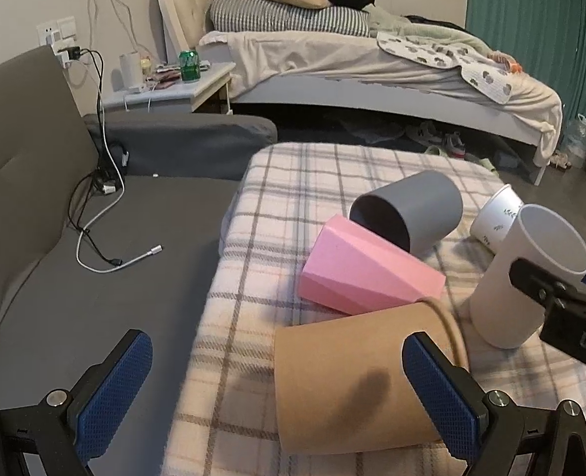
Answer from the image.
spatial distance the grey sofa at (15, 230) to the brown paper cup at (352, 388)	708 millimeters.
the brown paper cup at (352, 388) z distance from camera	121 millimeters.
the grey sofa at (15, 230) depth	453 millimeters.
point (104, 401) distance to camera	66 millimeters.
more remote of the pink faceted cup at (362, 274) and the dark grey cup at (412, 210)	The dark grey cup.
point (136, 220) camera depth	624 millimeters.
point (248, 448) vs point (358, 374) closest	Point (358, 374).
